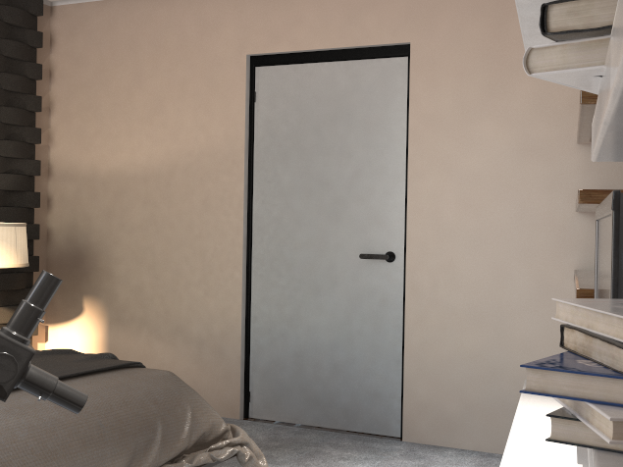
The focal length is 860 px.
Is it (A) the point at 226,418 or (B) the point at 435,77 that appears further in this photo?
(A) the point at 226,418

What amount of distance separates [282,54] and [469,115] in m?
1.18

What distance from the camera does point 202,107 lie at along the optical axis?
16.7 feet

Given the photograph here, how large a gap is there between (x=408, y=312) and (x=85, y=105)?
2.48 m

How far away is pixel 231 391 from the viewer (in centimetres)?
500

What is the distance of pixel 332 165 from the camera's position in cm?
477

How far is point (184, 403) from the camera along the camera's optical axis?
3.14 meters

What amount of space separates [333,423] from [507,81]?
2060 mm

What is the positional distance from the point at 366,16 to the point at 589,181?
1.48 metres

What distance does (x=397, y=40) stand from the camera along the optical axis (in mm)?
4533

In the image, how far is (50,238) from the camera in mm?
5625

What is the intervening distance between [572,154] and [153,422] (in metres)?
2.38

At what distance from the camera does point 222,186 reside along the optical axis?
5.03 metres

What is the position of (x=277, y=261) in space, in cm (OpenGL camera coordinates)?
(-19, -16, -493)

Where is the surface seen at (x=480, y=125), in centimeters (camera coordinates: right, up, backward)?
(85, 55, -433)

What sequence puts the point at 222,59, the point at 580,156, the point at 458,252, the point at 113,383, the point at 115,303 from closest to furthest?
the point at 113,383 → the point at 580,156 → the point at 458,252 → the point at 222,59 → the point at 115,303

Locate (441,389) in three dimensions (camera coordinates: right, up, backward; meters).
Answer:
(0.67, -0.80, -4.43)

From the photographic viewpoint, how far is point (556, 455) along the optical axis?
2809 mm

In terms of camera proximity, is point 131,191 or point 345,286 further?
point 131,191

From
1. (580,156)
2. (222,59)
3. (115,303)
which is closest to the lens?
(580,156)

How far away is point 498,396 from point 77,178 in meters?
2.95

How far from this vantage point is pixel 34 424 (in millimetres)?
2525

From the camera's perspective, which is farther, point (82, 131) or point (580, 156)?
point (82, 131)
